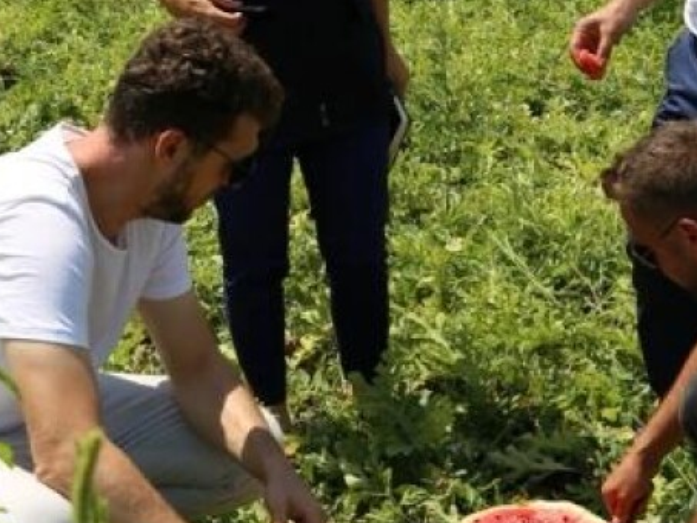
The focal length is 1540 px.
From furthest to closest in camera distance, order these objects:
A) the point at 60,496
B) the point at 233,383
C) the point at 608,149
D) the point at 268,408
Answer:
the point at 608,149, the point at 268,408, the point at 233,383, the point at 60,496

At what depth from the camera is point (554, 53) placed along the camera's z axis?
6591mm

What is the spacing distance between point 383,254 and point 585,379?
649mm

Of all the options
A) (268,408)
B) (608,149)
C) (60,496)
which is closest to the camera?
(60,496)

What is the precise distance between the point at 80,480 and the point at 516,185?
4.24 m

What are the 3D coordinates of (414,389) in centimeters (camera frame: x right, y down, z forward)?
(18, 35, 428)

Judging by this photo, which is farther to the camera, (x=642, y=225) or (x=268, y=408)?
(x=268, y=408)

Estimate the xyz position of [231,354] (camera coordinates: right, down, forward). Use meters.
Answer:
(-0.33, 0.26, 4.42)

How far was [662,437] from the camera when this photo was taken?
3.34 metres

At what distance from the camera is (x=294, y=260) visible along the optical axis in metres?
4.90

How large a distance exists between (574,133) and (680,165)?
3.00 metres

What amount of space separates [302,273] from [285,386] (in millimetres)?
782

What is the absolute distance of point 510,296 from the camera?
4.52 m

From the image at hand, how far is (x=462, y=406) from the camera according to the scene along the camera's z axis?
4.05 meters

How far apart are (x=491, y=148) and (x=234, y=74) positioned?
296cm

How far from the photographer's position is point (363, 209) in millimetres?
3891

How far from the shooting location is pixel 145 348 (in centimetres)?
444

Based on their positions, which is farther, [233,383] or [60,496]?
[233,383]

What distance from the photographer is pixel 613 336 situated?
14.3 feet

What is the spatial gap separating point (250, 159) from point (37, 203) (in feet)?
1.38

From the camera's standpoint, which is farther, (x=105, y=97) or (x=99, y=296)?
(x=105, y=97)

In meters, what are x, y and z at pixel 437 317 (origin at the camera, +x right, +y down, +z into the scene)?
(0.26, 0.16, 4.43)

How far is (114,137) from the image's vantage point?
2.92 metres
